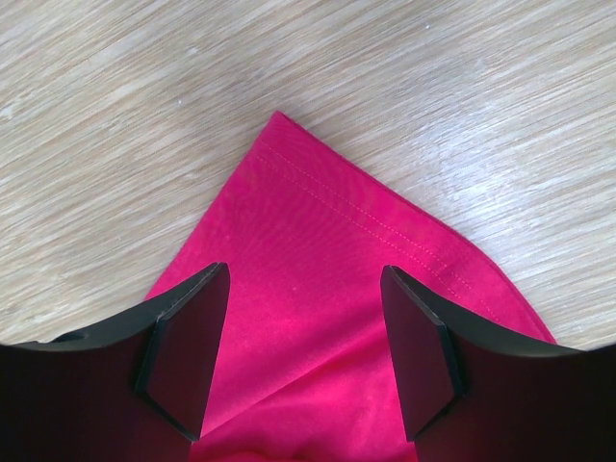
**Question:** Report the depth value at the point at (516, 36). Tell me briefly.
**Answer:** 6.1 inches from the camera.

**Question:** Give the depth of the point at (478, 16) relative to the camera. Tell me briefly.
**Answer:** Roughly 6.1 inches from the viewpoint.

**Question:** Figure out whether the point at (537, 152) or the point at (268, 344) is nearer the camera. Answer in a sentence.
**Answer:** The point at (537, 152) is closest.

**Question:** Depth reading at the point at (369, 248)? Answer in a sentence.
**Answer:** It's roughly 7.3 inches from the lens.

